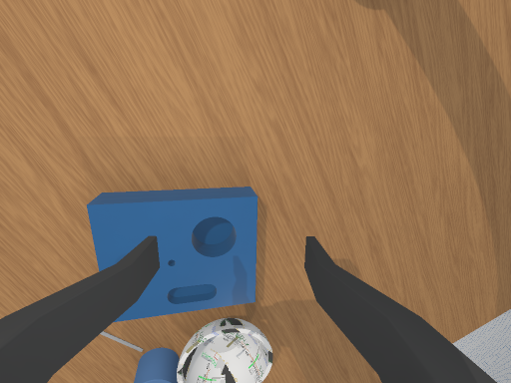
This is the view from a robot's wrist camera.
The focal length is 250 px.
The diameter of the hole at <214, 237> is 4 centimetres.
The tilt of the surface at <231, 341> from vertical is 90°.
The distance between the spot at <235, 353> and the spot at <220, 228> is 16 centimetres.
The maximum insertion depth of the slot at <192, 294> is 1 centimetre.
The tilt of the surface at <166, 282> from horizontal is 0°.
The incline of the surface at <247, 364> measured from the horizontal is 56°.
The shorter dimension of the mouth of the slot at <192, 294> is 2 centimetres.
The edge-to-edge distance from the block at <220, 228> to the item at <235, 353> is 2 centimetres.
